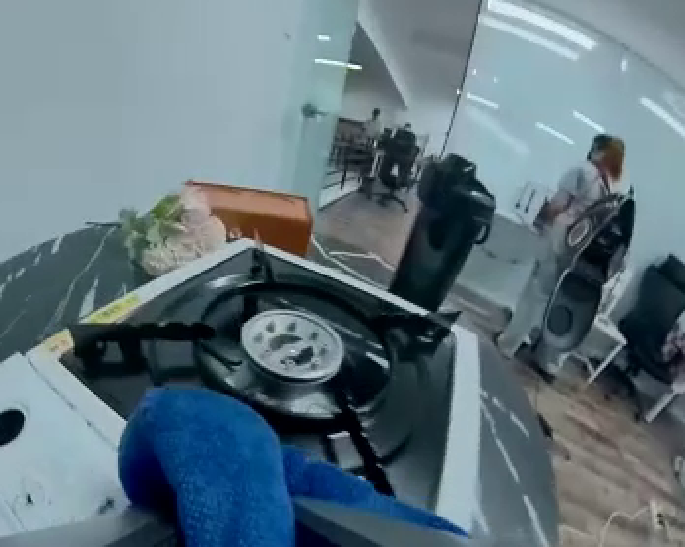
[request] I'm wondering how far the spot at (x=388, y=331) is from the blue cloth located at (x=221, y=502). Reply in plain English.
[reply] Roughly 7.4 in.
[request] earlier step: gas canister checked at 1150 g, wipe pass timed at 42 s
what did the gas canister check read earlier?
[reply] 1150 g
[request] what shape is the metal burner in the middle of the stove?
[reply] round, like a disc
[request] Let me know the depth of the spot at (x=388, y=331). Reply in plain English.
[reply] Estimated at 9.2 in.
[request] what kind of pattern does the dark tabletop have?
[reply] it has white, marble-like streaks running across it.
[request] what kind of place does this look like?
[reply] an office with glass walls
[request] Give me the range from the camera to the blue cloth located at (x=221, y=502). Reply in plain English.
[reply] Somewhere near 2.3 in.
